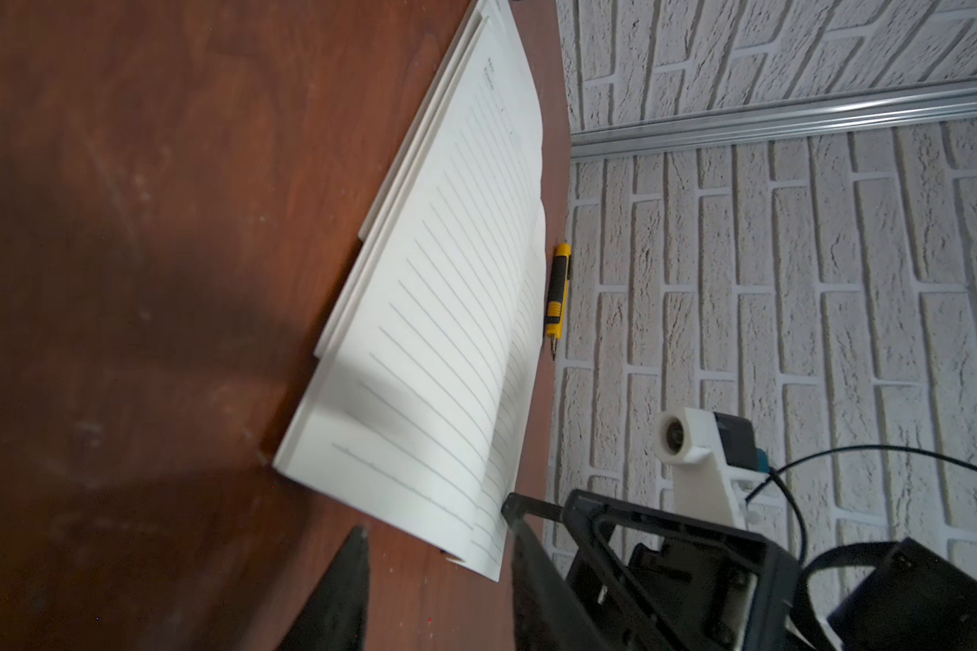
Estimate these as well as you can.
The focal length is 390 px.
Is the separation between the notebook at (403,439) and the tool tip below 0.02 metres? Answer: nope
